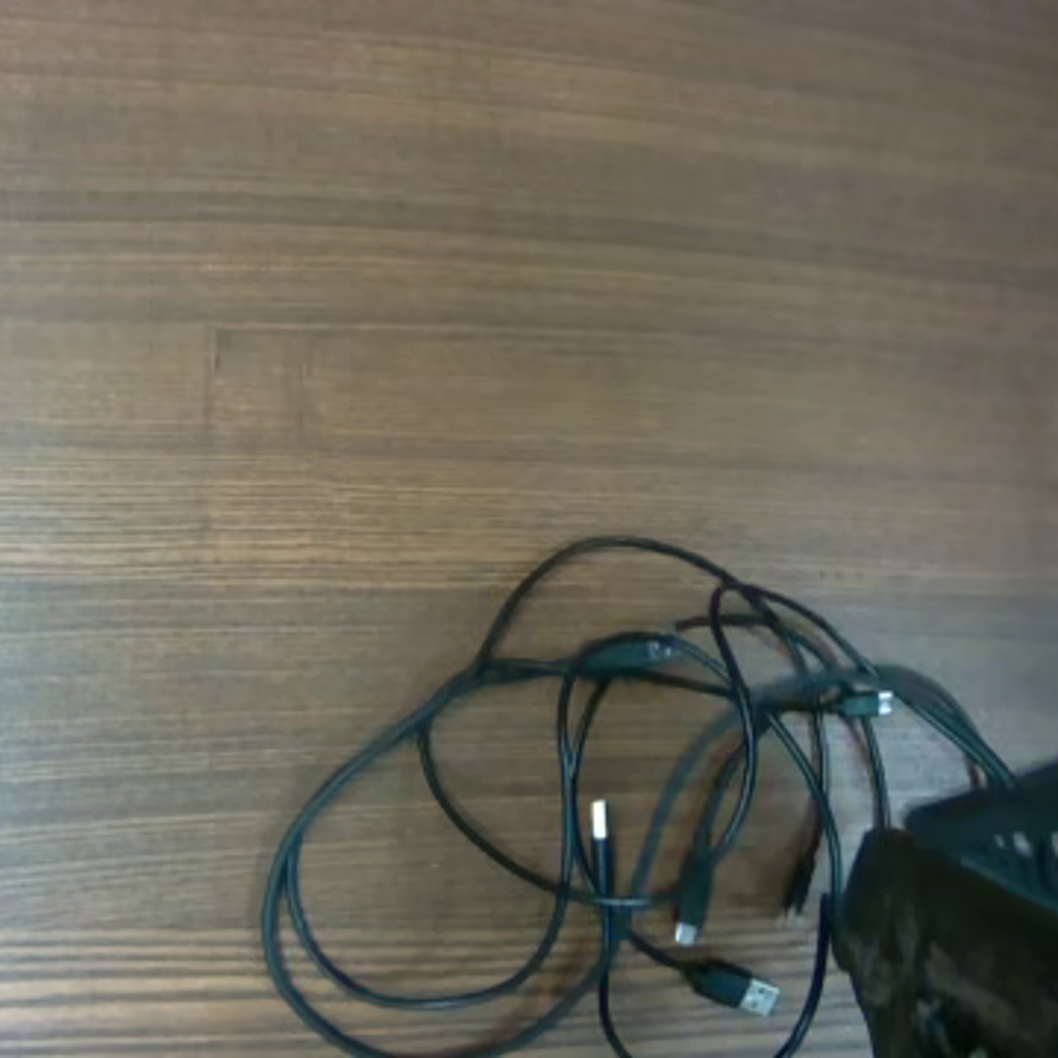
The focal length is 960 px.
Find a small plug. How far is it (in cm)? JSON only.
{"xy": [727, 983], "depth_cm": 34.7}
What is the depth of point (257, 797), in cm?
33.9
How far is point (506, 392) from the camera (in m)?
0.40
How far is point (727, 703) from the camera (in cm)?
38.2
